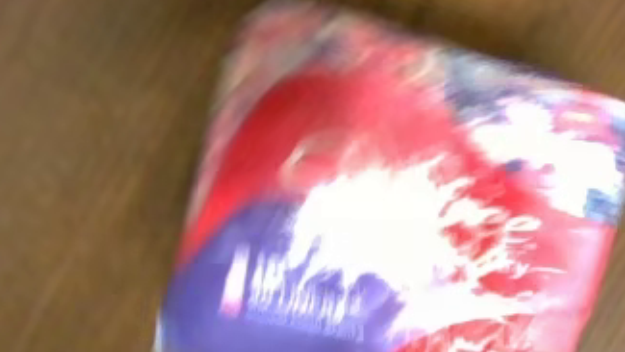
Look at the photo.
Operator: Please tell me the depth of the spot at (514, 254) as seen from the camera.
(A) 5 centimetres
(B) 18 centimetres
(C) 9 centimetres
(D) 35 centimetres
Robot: (B)
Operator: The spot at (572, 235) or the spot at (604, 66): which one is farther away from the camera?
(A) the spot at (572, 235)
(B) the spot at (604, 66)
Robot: (B)
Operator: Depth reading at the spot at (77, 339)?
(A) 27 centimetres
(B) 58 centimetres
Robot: (A)
